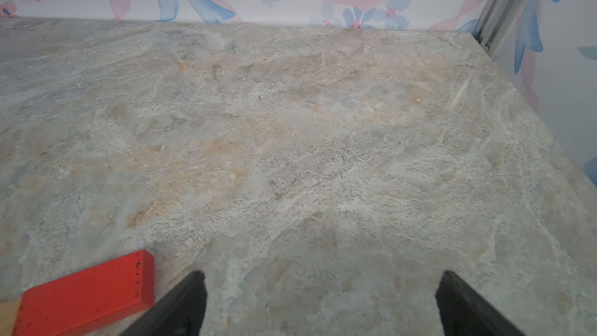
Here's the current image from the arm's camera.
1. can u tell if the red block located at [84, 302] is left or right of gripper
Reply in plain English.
Relative to my fingers, the red block located at [84, 302] is on my left.
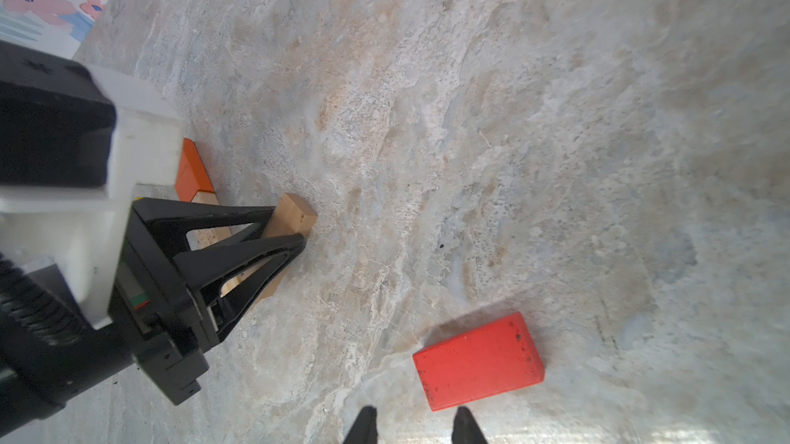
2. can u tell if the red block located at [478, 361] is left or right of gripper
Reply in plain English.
Relative to my fingers, the red block located at [478, 361] is on my right.
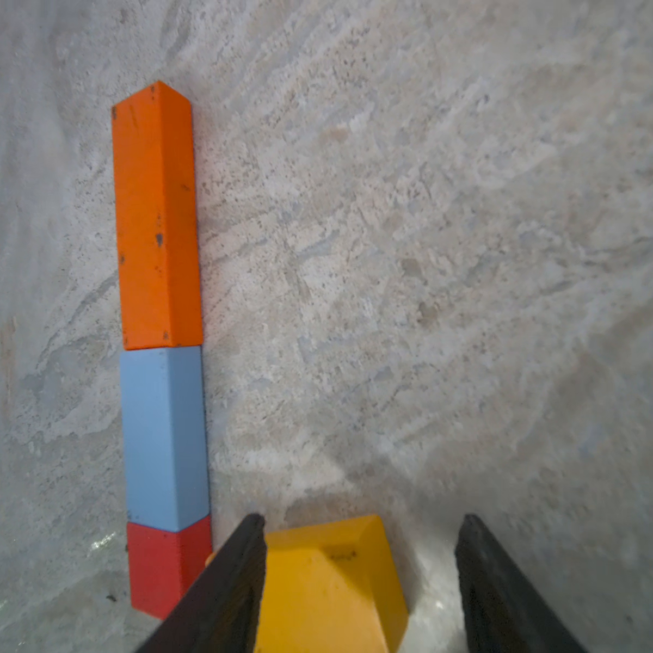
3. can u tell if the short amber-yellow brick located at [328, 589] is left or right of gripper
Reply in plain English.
Relative to my fingers, the short amber-yellow brick located at [328, 589] is on my left.
